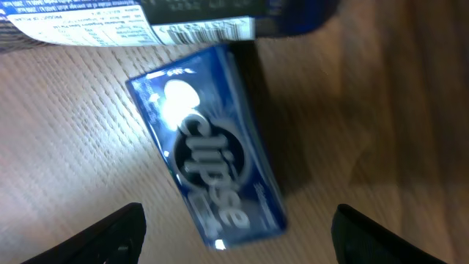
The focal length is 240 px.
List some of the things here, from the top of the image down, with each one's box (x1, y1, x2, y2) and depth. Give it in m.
dark blue bottle: [0, 0, 339, 53]; 0.072 m
blue mint tin: [127, 45, 287, 249]; 0.082 m

